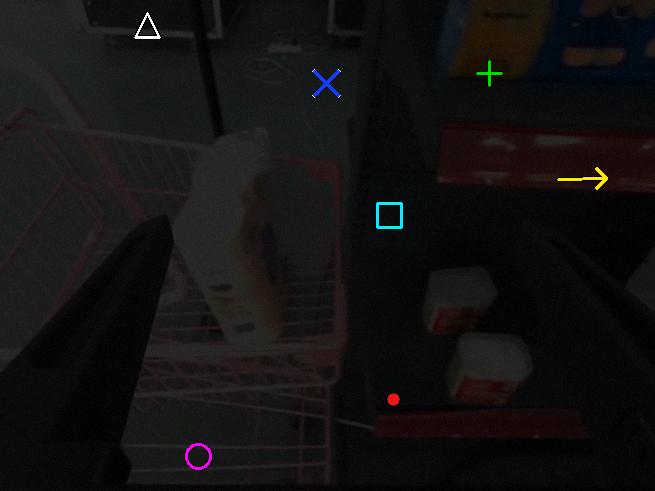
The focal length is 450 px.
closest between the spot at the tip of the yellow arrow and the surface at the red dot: The spot at the tip of the yellow arrow.
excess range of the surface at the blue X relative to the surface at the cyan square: 144 cm.
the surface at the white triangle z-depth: 225 cm.
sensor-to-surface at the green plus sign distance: 33 cm.
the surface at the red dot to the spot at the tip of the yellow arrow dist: 41 cm.
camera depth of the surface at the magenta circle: 100 cm.
